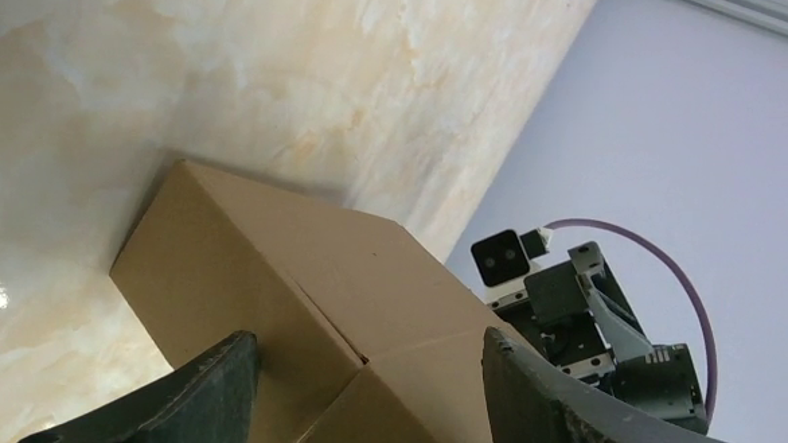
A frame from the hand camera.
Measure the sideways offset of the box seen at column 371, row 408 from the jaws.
1 mm right.
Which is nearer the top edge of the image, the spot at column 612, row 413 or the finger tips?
The finger tips.
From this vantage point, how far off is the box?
138 mm.
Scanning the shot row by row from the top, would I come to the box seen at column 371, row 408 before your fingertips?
No.
